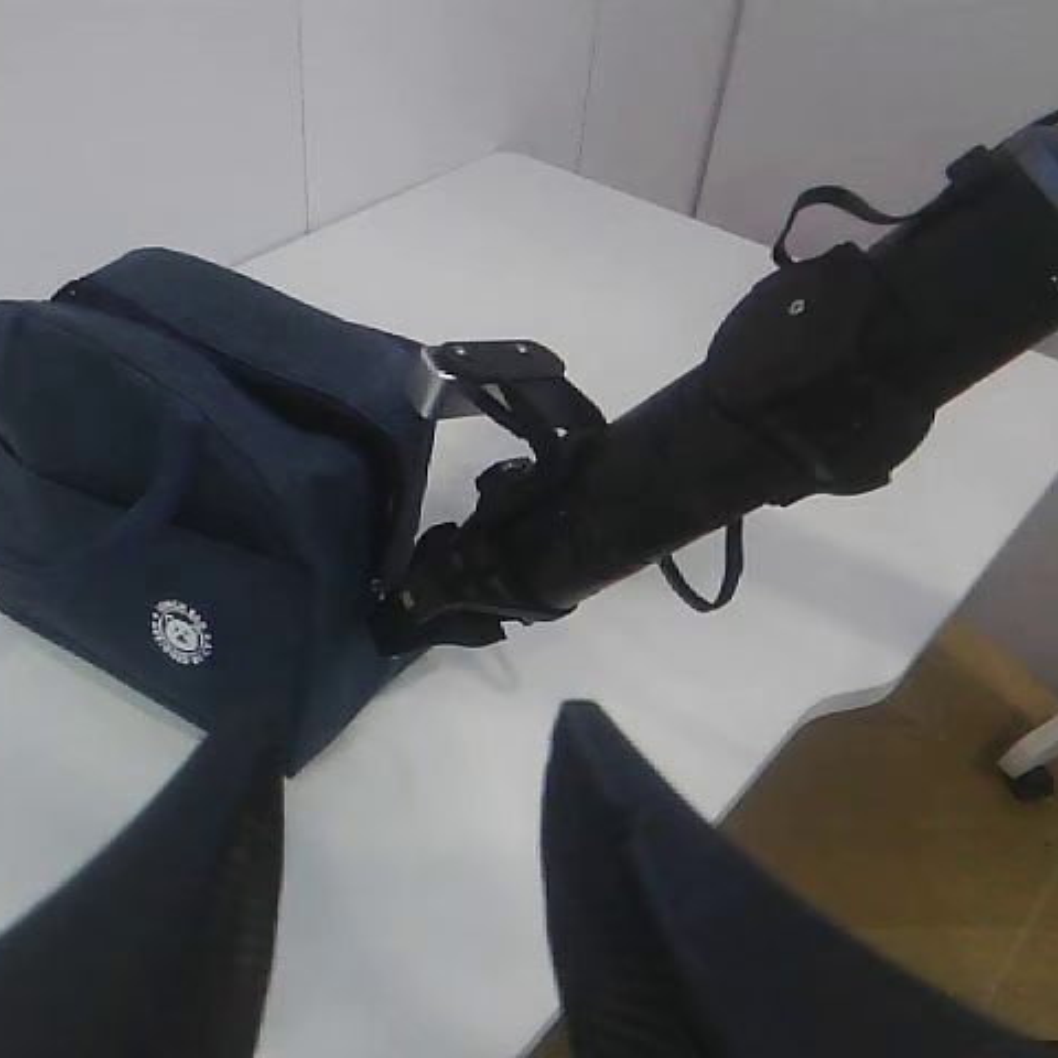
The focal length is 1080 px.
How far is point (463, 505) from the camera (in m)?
0.680
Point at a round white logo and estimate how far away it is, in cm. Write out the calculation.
Pixel: (179, 629)
Edge pixels: (155, 606), (207, 658)
Size in pixels = sqrt((207 - 155)**2 + (658 - 606)**2) = 74 px
Actual size ~ 3.3 cm
Distance = focal length * actual size / size in pixels = 1080 * 3.3 / 74 = 48.2 cm
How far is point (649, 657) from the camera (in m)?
0.593
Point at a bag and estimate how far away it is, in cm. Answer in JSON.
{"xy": [195, 450], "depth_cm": 43.1}
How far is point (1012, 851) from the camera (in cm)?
132.6
